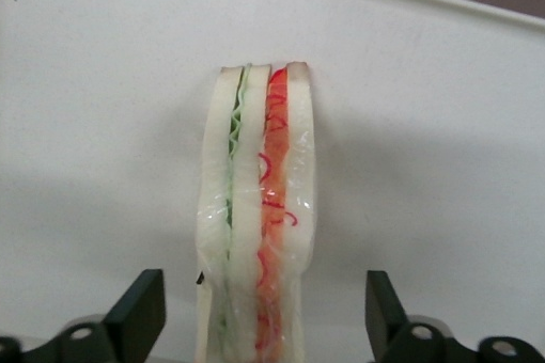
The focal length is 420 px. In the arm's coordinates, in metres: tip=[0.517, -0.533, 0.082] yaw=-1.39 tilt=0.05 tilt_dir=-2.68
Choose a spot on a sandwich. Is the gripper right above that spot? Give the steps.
Sandwich: pixel (259, 230)
Going straight down, the gripper lands at: (268, 282)
Error right in the image ≈ -0.003 m
Error up in the image ≈ 0.021 m
Image right, in the arm's axes = (cos(yaw), sin(yaw)) = (cos(-1.39), sin(-1.39)) = (0.180, -0.984)
Image up, in the arm's axes = (-sin(yaw), cos(yaw)) = (0.984, 0.180)
Move = error right * image right + error up * image up = -0.003 * (0.180, -0.984) + 0.021 * (0.984, 0.180) = (0.020, 0.007) m
New position = tip + move = (0.517, -0.533) + (0.020, 0.007) = (0.537, -0.526) m
Length of the move = sqrt(0.020^2 + 0.007^2) = 0.021 m
Lined up (within 0.02 m)? 0.021 >= 0.02, so no
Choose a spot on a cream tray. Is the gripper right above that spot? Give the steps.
Cream tray: pixel (83, 100)
Going straight down, the gripper lands at: (268, 282)
Error right in the image ≈ -0.102 m
Error up in the image ≈ 0.064 m
Image right, in the arm's axes = (cos(yaw), sin(yaw)) = (cos(-1.39), sin(-1.39)) = (0.180, -0.984)
Image up, in the arm's axes = (-sin(yaw), cos(yaw)) = (0.984, 0.180)
Move = error right * image right + error up * image up = -0.102 * (0.180, -0.984) + 0.064 * (0.984, 0.180) = (0.045, 0.112) m
New position = tip + move = (0.517, -0.533) + (0.045, 0.112) = (0.562, -0.421) m
Length of the move = sqrt(0.045^2 + 0.112^2) = 0.121 m
Lined up (within 0.02 m)? 0.121 >= 0.02, so no
